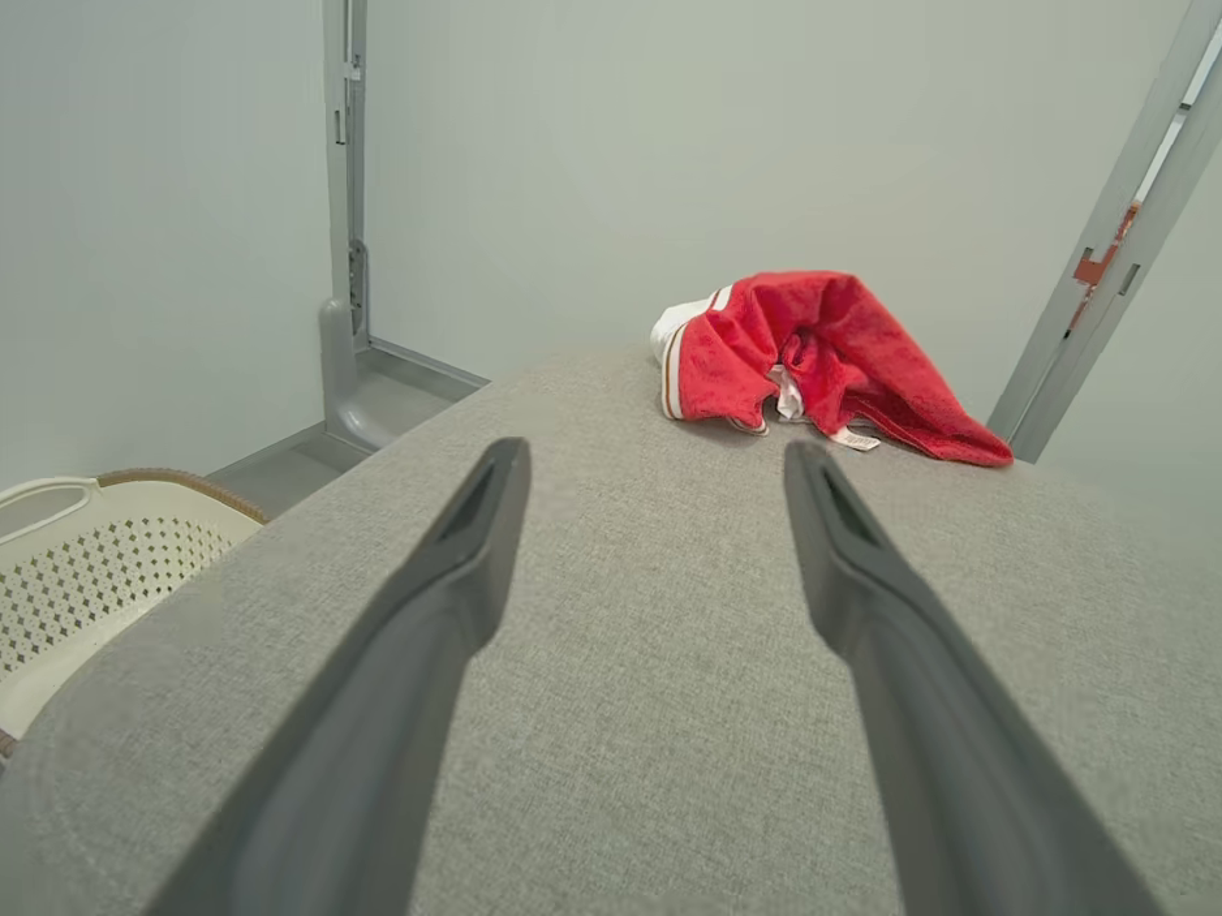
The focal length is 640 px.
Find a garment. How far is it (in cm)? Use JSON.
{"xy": [821, 361], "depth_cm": 44.6}
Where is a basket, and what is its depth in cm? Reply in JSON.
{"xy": [54, 566], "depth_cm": 55.6}
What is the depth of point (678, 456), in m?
0.388
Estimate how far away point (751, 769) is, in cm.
22.5
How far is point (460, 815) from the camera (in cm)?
20.3
